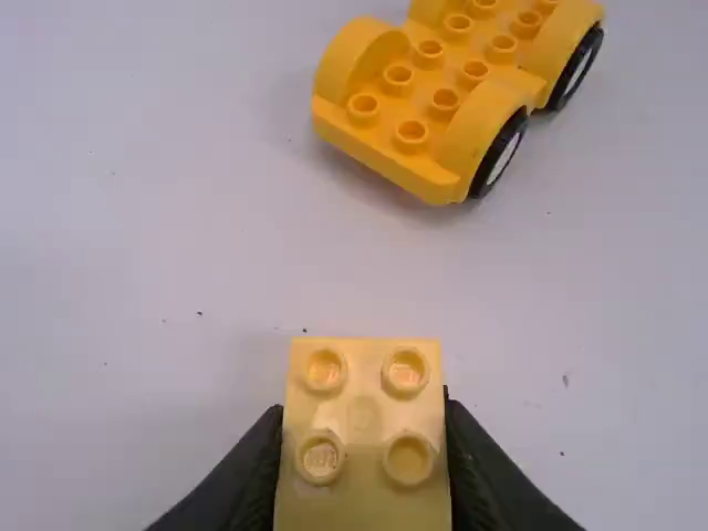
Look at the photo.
Operator: The spot at pixel (262,39) is how far from the camera?
A: 0.319m
B: 0.170m
Robot: B
Operator: How far is the spot at pixel (648,365) from where the picture was taken?
A: 0.226m
B: 0.467m
C: 0.109m
D: 0.964m
Robot: C
Operator: Looking at this photo, what's the depth of the spot at pixel (394,451)?
A: 0.081m
B: 0.038m
C: 0.176m
D: 0.017m
Robot: A
Operator: the depth at the spot at pixel (86,153)?
A: 0.141m
B: 0.083m
C: 0.029m
D: 0.049m
Robot: A
Operator: Along the viewing direction, how far away is the spot at pixel (508,84)?
A: 0.116m
B: 0.210m
C: 0.064m
Robot: A
